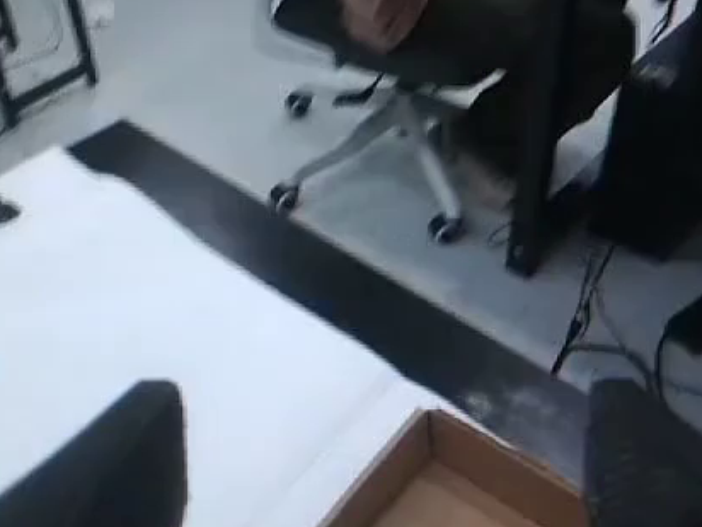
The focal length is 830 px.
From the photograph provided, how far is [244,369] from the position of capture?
0.587 meters

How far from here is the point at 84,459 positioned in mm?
95

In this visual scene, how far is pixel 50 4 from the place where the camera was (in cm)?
259.5

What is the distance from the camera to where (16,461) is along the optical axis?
543 millimetres

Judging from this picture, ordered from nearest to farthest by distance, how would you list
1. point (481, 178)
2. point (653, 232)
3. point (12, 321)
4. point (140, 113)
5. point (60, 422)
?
point (60, 422), point (12, 321), point (653, 232), point (481, 178), point (140, 113)

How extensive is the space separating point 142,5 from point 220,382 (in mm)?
2316

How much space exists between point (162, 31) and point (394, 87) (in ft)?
3.126

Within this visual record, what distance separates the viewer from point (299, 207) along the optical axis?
186.2 cm

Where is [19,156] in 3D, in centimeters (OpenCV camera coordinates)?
(-80.7, -26.4, 208.5)

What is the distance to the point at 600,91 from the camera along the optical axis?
1498 millimetres

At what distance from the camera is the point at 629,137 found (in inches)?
62.03

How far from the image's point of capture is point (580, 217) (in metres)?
1.765

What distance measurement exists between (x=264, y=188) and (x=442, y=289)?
0.526 m

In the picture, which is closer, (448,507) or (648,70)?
(448,507)

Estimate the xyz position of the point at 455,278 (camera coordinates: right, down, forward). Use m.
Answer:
(0.211, 0.031, 1.685)

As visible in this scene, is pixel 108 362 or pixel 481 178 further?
pixel 481 178

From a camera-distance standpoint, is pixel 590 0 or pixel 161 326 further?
pixel 590 0

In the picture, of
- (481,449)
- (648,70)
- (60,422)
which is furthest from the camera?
(648,70)

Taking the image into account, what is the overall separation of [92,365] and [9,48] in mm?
2071

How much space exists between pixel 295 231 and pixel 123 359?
0.561ft

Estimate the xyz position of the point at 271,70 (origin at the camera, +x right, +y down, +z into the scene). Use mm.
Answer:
(-221, -537, 2322)

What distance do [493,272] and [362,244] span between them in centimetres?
28.1

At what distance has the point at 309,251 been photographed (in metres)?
0.671
